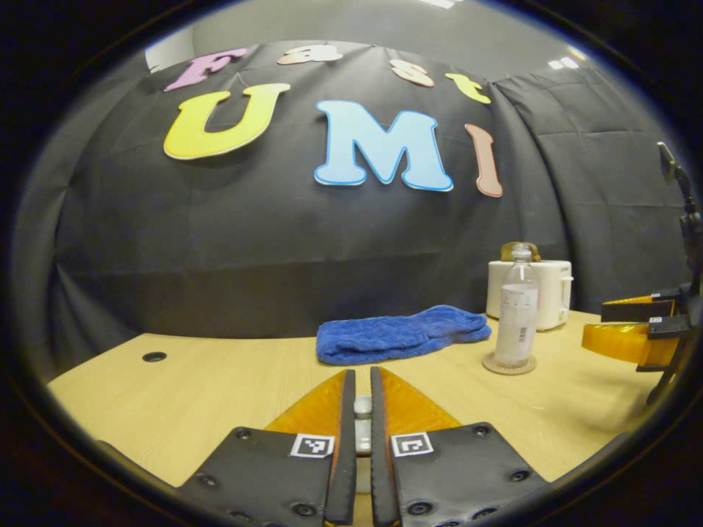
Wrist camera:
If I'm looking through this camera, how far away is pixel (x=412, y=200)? I'd estimate 0.565 m.
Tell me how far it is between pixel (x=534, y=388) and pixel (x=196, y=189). Roughly 0.766 m.
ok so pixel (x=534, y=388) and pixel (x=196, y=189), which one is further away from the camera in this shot That's pixel (x=196, y=189).
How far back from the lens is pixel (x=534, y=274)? It's roughly 0.263 m from the lens.
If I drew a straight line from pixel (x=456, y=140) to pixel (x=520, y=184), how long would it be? My estimate is 0.305 m.
